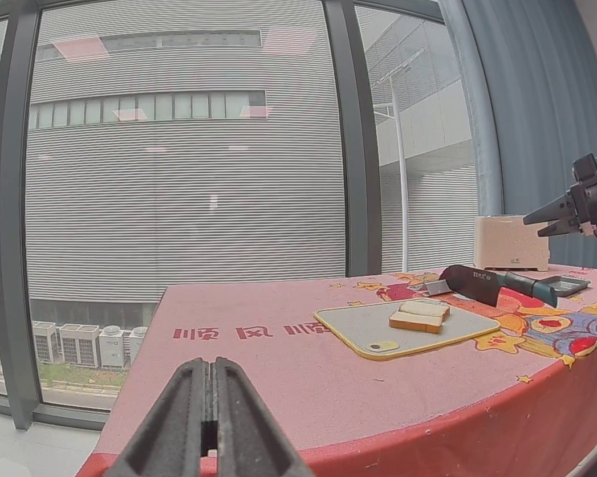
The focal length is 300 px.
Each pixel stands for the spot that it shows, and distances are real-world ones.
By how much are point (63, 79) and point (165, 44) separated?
0.485 m

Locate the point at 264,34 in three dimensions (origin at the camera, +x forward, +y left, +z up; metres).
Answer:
(1.158, 0.097, 0.902)

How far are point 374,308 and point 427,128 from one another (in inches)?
41.65

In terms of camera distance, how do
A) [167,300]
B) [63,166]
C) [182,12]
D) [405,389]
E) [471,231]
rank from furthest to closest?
[471,231]
[182,12]
[63,166]
[167,300]
[405,389]

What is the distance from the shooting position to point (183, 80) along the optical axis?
1.063 meters

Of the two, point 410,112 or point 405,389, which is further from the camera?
point 410,112

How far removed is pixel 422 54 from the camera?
1.287m

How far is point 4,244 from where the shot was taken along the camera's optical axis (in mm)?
762

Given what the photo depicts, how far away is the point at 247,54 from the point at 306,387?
1.281 metres

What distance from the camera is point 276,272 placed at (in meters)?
1.247

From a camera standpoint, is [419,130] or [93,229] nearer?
[93,229]

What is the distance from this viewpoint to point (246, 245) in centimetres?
120.1

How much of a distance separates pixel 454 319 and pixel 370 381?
0.248 metres

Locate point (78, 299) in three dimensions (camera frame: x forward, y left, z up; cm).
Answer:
(100.0, 88.8, -27.8)

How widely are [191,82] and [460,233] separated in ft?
4.518

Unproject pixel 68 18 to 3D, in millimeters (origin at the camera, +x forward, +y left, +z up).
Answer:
(855, 969, 1023)

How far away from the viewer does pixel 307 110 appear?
4.078 ft

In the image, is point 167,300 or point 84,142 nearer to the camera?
point 167,300

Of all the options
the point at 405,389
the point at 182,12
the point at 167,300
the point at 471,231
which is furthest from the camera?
the point at 471,231

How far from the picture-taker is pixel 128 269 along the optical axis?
1059 millimetres

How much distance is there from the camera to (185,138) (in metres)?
1.088

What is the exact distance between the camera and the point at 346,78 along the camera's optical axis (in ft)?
3.929

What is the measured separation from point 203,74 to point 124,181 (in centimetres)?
56.4
